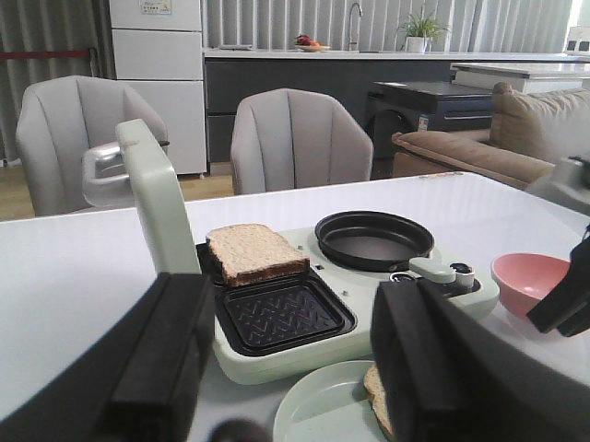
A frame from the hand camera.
Prompt: closer one? point (70, 192) / point (266, 211)
Response: Point (266, 211).

Prompt: Would you say point (548, 354) is behind point (28, 151), depth-wise, from the camera's view? Reply YES or NO.
Response: NO.

Prompt: What depth does the camera see point (66, 180) at?
Response: 1.599 meters.

Prompt: I want to know how far point (356, 427) is from the camera.
Response: 0.419 meters.

